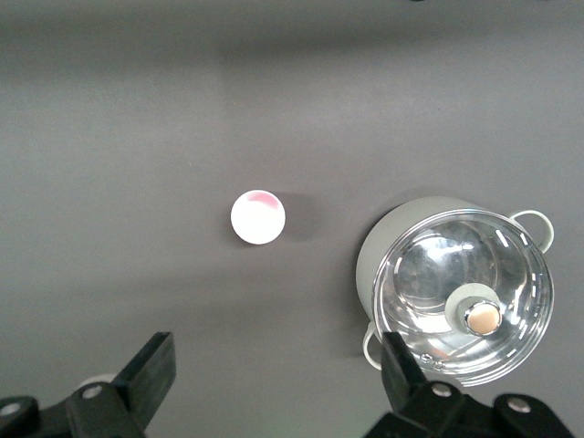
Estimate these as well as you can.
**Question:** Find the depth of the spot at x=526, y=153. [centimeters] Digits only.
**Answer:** 56.6

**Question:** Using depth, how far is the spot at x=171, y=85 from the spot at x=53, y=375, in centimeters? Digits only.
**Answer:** 54.7

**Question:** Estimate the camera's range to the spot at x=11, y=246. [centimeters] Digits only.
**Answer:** 58.4

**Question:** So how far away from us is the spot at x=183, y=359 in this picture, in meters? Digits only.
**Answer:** 0.621

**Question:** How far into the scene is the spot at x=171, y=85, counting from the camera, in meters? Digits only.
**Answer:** 0.544

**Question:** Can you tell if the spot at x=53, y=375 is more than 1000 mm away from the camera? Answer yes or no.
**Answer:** No.

